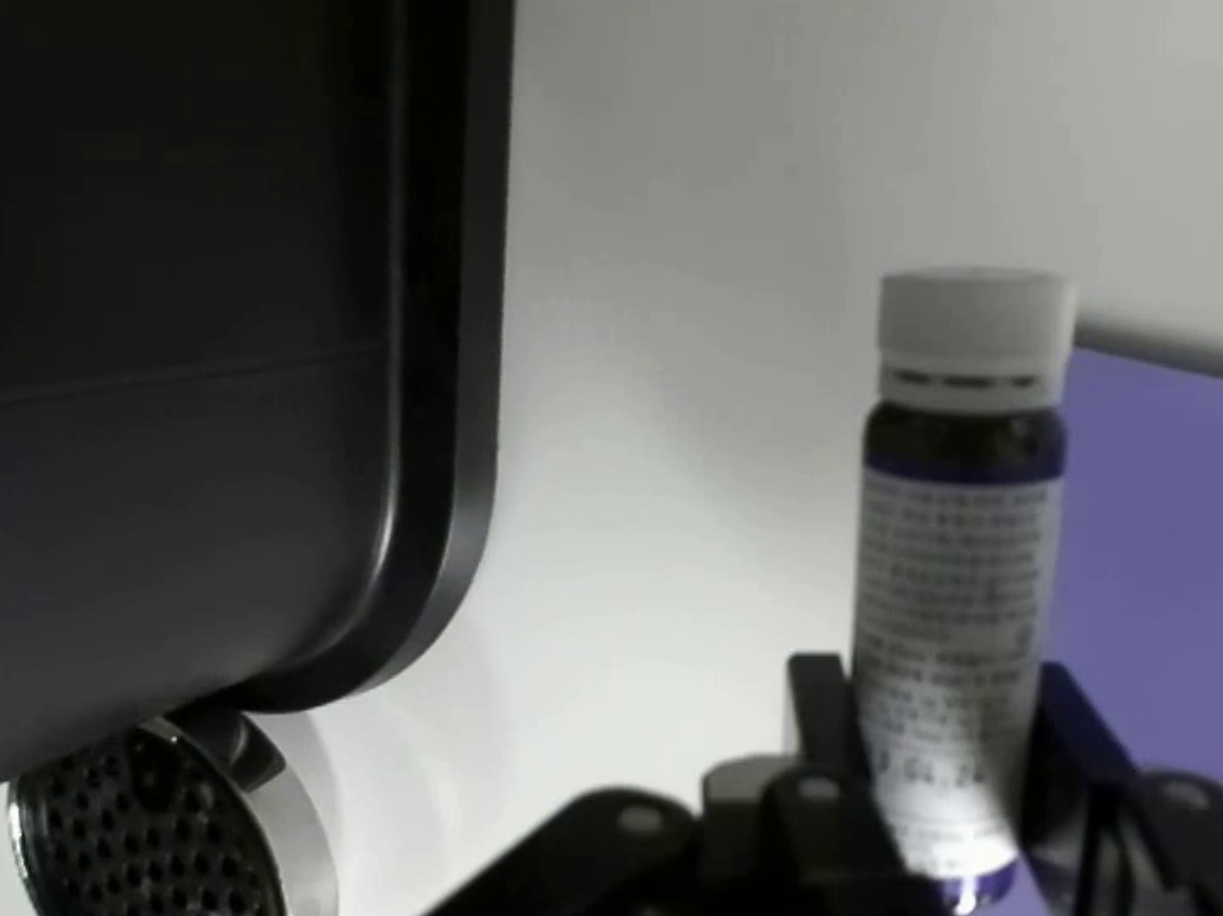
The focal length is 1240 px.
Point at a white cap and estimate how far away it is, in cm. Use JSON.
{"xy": [977, 322], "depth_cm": 13.4}
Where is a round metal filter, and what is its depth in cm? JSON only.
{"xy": [169, 836], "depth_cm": 28.3}
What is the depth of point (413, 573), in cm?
25.7
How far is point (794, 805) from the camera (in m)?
0.12
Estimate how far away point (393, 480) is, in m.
0.25
